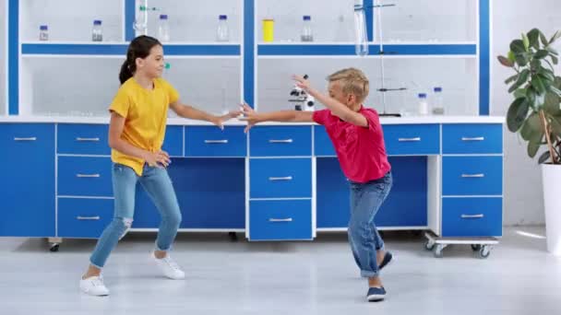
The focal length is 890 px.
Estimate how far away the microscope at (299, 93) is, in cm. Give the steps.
Opposite edges: (304, 74), (304, 110)
Actual size ≈ 23.0 cm
Apparent size = 110 - 74 = 36 px
Distance = focal length * actual size / apparent size = 890 * 23.0 / 36 = 568.6 cm
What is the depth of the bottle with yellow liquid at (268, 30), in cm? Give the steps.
Opposite edges: (268, 18), (268, 42)
Actual size ≈ 15.5 cm
Apparent size = 42 - 18 = 24 px
Distance = focal length * actual size / apparent size = 890 * 15.5 / 24 = 574.8 cm
